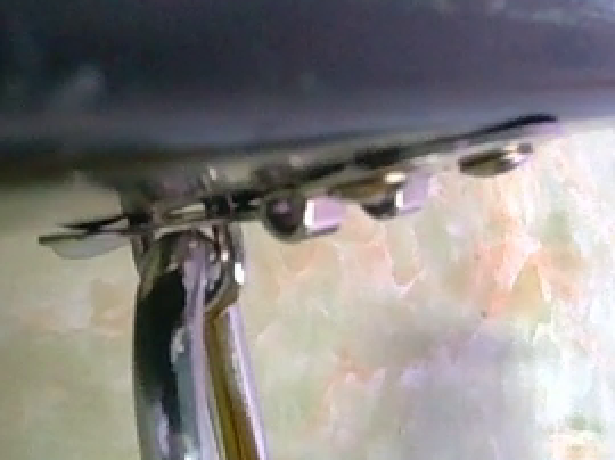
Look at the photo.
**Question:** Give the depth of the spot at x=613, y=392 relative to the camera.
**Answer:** 16.9 inches

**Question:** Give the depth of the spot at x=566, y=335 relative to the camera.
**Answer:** 14.8 inches

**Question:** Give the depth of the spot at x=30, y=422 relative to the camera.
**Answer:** 5.2 inches

